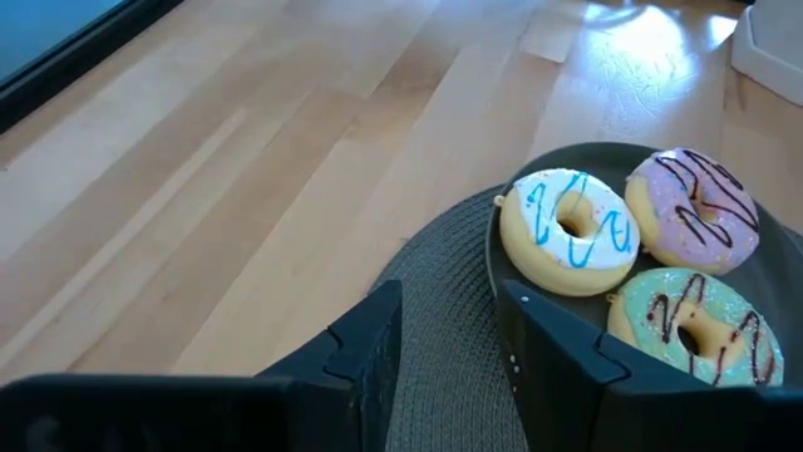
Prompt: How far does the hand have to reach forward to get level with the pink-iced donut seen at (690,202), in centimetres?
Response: roughly 14 centimetres

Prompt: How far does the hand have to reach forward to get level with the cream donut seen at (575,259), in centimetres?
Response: roughly 11 centimetres

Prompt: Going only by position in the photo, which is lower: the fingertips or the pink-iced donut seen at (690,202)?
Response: the fingertips

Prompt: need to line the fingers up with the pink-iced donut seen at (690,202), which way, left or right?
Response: right

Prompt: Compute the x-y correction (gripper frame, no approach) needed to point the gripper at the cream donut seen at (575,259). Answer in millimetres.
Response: right 84 millimetres and down 36 millimetres

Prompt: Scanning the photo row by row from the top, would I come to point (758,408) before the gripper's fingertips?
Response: no

